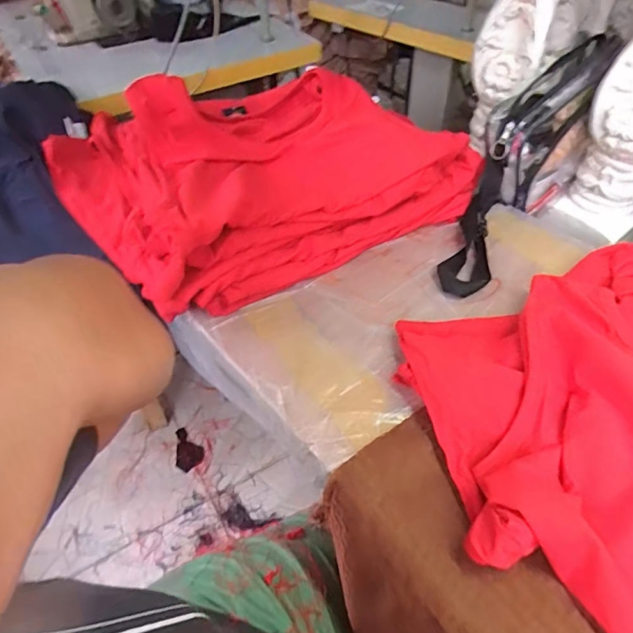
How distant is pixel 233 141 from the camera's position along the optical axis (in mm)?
667

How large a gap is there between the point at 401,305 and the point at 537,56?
43.1 centimetres

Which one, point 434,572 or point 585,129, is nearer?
point 434,572

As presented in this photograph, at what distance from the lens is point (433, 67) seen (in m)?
1.151

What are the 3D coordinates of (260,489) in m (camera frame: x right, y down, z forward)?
(-0.131, 0.402, 1.107)

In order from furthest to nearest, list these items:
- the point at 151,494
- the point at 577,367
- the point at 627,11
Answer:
the point at 151,494
the point at 627,11
the point at 577,367

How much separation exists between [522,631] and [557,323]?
27.3 cm

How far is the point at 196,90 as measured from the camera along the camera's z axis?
0.840m

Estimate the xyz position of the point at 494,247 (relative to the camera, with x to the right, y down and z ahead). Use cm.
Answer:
(25.0, -9.7, 66.3)

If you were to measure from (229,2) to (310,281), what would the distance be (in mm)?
874

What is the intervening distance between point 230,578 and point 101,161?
583 mm

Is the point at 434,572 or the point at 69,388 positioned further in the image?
the point at 434,572

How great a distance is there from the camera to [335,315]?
587 millimetres

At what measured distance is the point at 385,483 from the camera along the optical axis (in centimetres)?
43.0

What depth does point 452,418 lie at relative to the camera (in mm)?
466

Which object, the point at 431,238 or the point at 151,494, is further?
the point at 151,494

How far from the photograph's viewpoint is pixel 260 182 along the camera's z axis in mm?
631

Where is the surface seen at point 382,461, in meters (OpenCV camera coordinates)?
(0.061, 0.134, 0.444)

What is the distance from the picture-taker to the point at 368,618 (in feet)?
1.511

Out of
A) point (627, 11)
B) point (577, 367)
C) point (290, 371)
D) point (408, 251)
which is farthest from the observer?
point (627, 11)

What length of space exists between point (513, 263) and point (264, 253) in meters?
0.344

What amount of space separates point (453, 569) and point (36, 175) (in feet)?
2.374

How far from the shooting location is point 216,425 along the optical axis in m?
1.208
